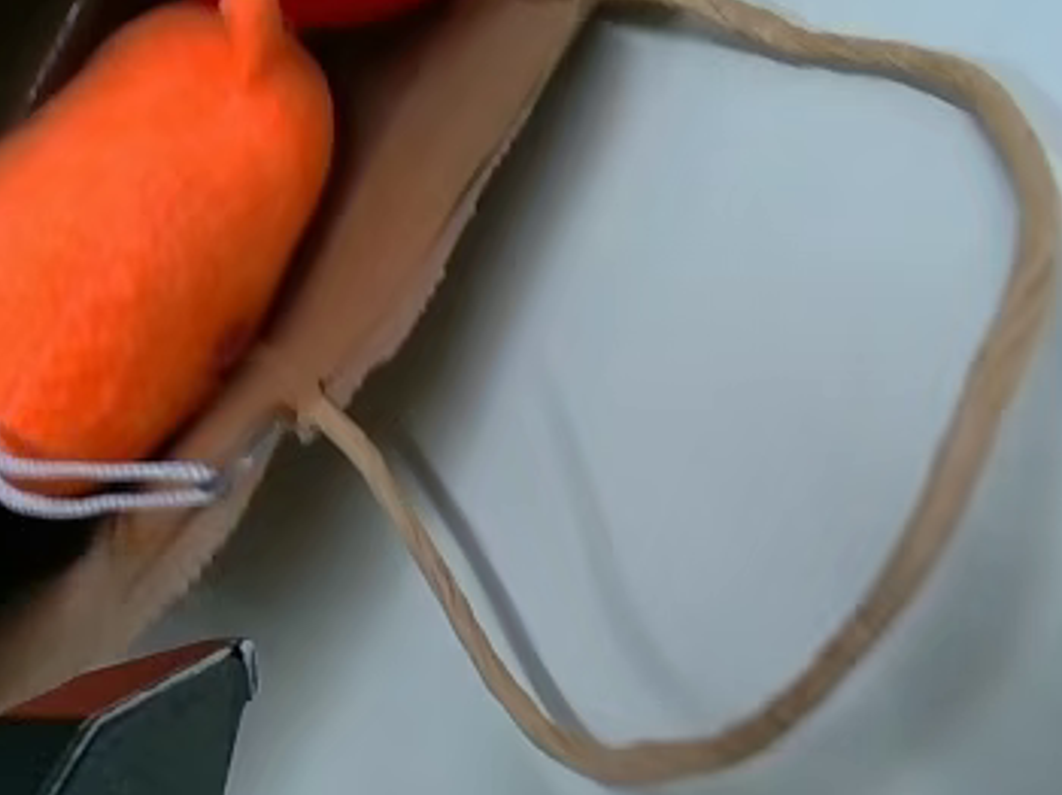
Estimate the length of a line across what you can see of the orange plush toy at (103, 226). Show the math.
Real size ≈ 4.3 cm
Opposite edges: (18, 129), (226, 367)
Size in pixels = √((226 − 18)² + (367 − 129)²) = 316 px
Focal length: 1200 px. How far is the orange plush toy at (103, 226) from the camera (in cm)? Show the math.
Depth = focal length × real size / size in pixels = 1200 × 4.3 / 316 = 16.3 cm
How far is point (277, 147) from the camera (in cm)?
16.3
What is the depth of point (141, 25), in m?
0.169
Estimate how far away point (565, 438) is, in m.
0.156
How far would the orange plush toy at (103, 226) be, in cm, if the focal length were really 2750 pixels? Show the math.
Depth = focal length × real size / size in pixels = 2750 × 4.3 / 316 = 37.4 cm
